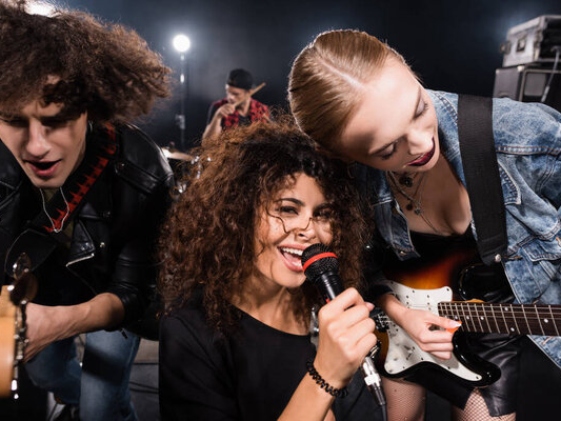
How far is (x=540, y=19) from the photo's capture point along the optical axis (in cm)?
300

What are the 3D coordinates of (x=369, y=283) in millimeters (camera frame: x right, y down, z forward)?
(373, 305, 1875)

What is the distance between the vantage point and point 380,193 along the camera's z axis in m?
1.66

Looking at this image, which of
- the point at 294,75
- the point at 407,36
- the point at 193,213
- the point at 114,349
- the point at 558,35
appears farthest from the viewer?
the point at 407,36

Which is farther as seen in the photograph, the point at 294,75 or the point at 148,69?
the point at 148,69

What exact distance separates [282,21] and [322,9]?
68cm

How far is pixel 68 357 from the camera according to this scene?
2.25m

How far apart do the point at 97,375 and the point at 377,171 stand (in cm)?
144

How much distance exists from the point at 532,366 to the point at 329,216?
203 centimetres

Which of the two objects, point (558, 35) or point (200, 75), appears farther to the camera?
point (200, 75)

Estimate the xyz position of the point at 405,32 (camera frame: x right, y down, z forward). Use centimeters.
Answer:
(198, -282, 711)

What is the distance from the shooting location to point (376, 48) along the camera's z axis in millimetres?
1200

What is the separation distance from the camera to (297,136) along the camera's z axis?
1.55 meters

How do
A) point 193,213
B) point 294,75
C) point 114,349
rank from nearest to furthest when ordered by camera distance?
point 294,75 → point 193,213 → point 114,349

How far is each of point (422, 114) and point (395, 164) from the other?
15 centimetres

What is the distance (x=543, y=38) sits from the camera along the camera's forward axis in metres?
2.93

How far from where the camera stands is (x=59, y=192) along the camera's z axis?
1.65 metres

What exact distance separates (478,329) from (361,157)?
85 cm

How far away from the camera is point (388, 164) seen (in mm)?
1266

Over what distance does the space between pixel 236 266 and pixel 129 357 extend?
0.84 meters

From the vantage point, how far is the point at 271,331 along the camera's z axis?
150 centimetres

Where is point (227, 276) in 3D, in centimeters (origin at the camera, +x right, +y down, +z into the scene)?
(-18, 22, 153)

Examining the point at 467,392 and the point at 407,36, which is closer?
the point at 467,392
